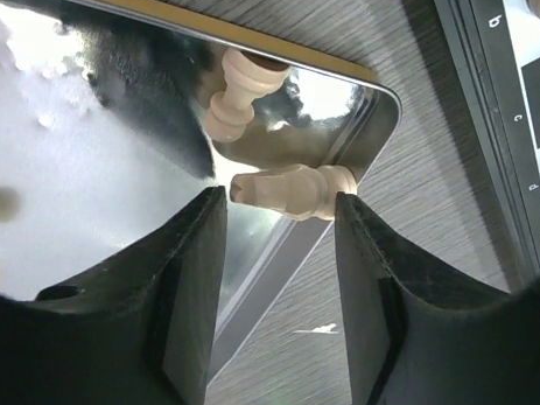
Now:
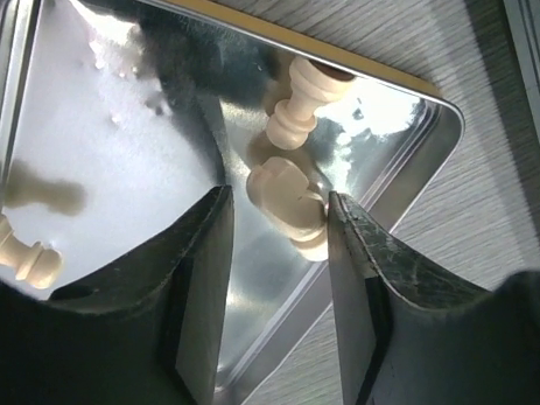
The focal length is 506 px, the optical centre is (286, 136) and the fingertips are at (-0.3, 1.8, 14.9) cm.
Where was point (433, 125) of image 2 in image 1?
[372, 110]
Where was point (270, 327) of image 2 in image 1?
[222, 319]
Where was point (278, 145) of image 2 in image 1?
[215, 138]
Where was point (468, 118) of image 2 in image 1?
[406, 102]
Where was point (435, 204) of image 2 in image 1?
[381, 189]
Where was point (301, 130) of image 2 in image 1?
[239, 122]
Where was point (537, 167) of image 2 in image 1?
[475, 147]
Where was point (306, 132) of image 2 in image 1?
[244, 124]
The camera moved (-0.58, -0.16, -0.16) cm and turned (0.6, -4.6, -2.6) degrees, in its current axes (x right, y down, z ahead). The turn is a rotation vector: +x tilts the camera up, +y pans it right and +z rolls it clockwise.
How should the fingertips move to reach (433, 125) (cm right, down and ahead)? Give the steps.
In image 1: (372, 110)
Lens distortion: small
Corrected for the turn = (372, 110) rotated by (-0.6, 4.6, 2.6) degrees = (415, 120)
Shift in x = 415 - 433 = -18 px
Pixels from centre = 415 - 286 = 129 px
Depth = (focal length * move right - pixels from centre * move ahead) / shift = (506 * (-0.58) - 129 * (-0.16)) / (-18) = (-293.48 - (-20.64)) / (-18) = -272.84 / (-18) = 15.2 cm
Right of the camera = (x - centre x) * depth / focal length = (433 - 286) * 15.2 / 506 = 4.4 cm
Down from the camera = (y - centre y) * depth / focal length = (125 - 136) * 15.2 / 506 = -0.3 cm
From the fingertips = (right, down, depth) - fingertips = (4.4, -0.3, 15.2) - (-0.3, 1.8, 14.9) = (4.7, -2.1, 0.3) cm
Is that point where the fingertips would close? no
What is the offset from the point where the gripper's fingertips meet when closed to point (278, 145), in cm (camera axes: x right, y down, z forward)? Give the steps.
In image 1: (215, 138)
Lens distortion: small
Corrected for the turn = (215, 138) rotated by (-0.6, 4.6, 2.6) degrees = (256, 141)
Shift in x = 256 - 278 = -22 px
Pixels from centre = 256 - 286 = -30 px
Depth = (focal length * move right - pixels from centre * move ahead) / shift = (506 * (-0.58) - (-30) * (-0.16)) / (-22) = (-293.48 - 4.8) / (-22) = -298.28 / (-22) = 13.6 cm
Right of the camera = (x - centre x) * depth / focal length = (278 - 286) * 13.6 / 506 = -0.2 cm
Down from the camera = (y - centre y) * depth / focal length = (145 - 136) * 13.6 / 506 = 0.2 cm
From the fingertips = (right, down, depth) - fingertips = (-0.2, 0.2, 13.6) - (-0.3, 1.8, 14.9) = (0.1, -1.6, -1.3) cm
Is that point where the fingertips would close? no
